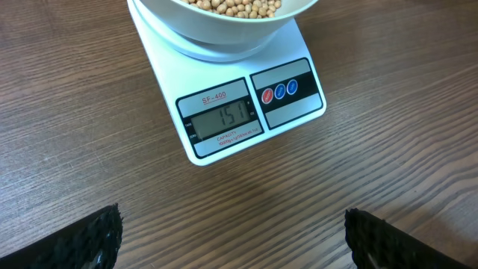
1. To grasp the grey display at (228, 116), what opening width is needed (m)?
0.020
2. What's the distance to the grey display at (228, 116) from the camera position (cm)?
21.9
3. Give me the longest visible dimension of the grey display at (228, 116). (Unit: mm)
50
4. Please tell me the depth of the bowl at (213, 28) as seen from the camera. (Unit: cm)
15.3
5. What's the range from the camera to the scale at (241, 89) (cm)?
22.3
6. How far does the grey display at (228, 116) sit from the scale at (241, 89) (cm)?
2.8
